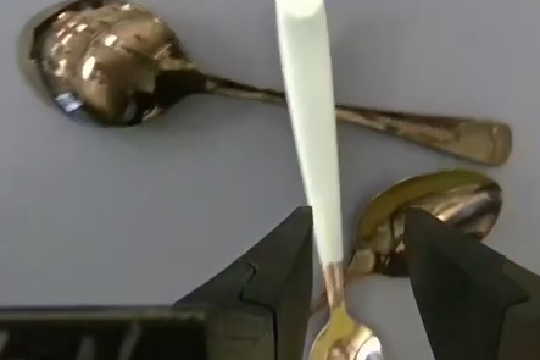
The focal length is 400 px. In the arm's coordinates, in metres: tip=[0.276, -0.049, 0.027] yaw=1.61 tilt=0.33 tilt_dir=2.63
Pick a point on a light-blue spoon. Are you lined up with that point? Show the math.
Light-blue spoon: at (311, 126)
Spot straight below the gripper: (345, 209)
Offset right in the picture ≈ -0.012 m
Offset up in the picture ≈ 0.027 m
Picture right, in the arm's axes = (cos(yaw), sin(yaw)) = (cos(1.61), sin(1.61)) = (-0.039, 0.999)
Picture up, in the arm's axes = (-sin(yaw), cos(yaw)) = (-0.999, -0.039)
Move = offset right × picture right + offset up × picture up = -0.012 × (-0.039, 0.999) + 0.027 × (-0.999, -0.039) = (-0.027, -0.013) m
Goal = tip + move = (0.276, -0.049) + (-0.027, -0.013) = (0.249, -0.062) m
Distance to move = √((-0.027)² + (-0.013)²) = 0.030 m
Lined up (within 0.02 m)? 0.030 ≥ 0.02, so no
